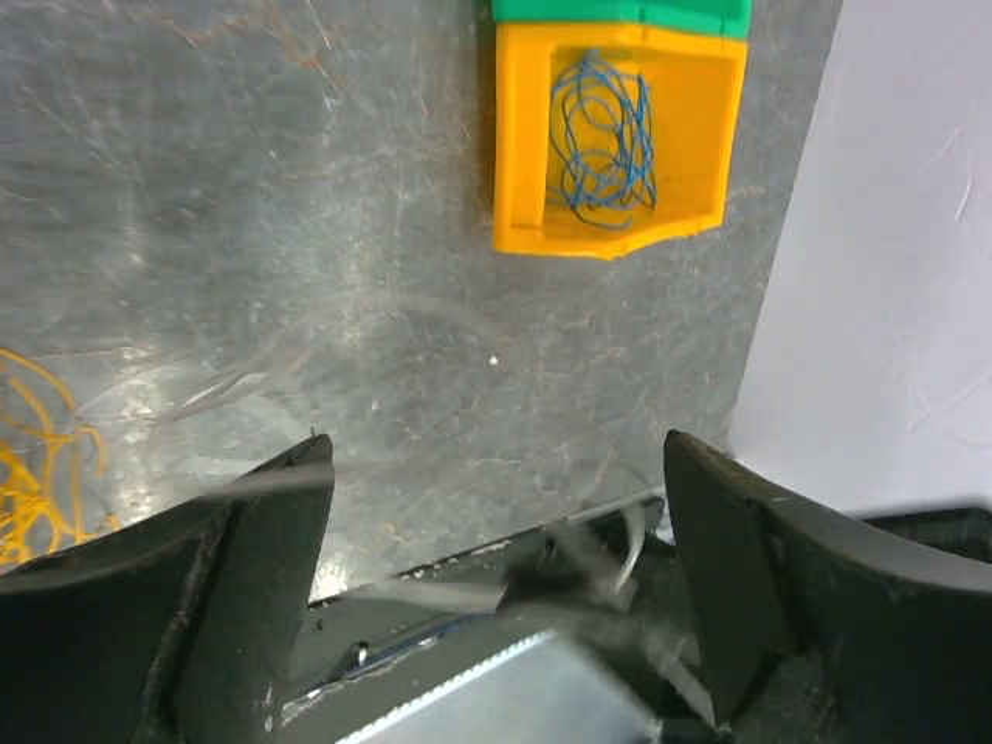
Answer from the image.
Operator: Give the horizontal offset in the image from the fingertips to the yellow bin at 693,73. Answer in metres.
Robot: right by 0.132 m
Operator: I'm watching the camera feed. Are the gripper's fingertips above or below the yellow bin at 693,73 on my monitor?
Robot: below
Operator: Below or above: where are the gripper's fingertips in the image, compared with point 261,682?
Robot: above
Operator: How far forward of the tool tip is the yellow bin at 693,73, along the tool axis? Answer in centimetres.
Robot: 33.8 cm
